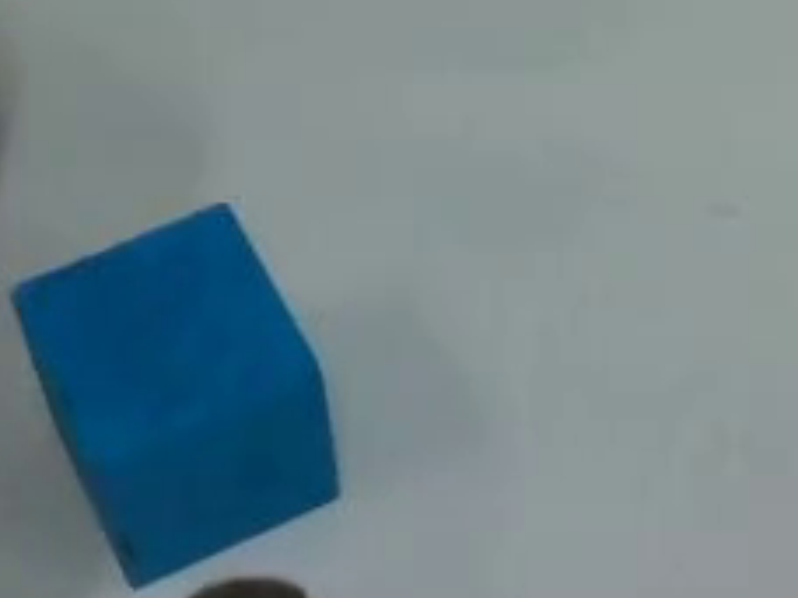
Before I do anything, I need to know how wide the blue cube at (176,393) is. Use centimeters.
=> About 5.1 centimeters across.
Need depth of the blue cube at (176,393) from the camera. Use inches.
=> That's 16.4 inches.
